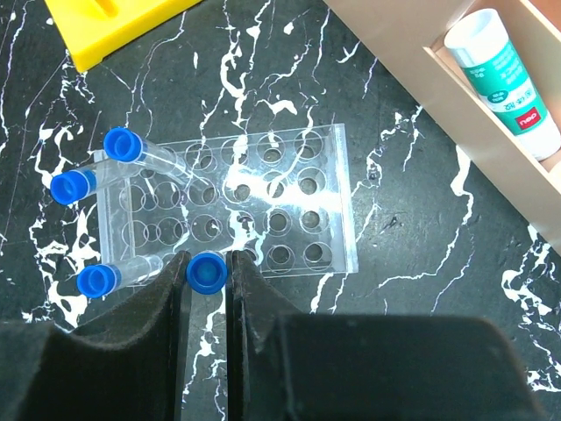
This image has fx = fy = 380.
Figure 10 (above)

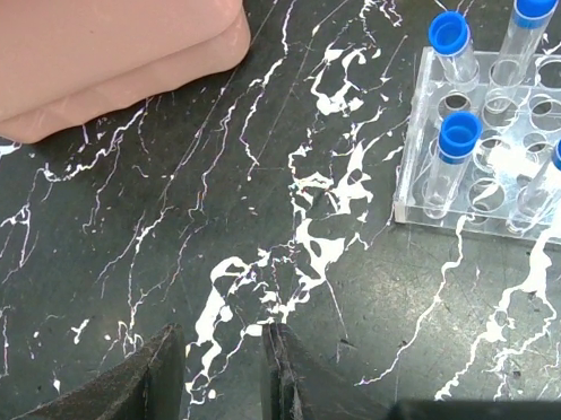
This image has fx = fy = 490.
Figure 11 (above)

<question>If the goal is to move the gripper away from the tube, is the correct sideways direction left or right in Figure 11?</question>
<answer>left</answer>
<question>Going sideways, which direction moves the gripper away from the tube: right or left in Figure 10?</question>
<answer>right</answer>
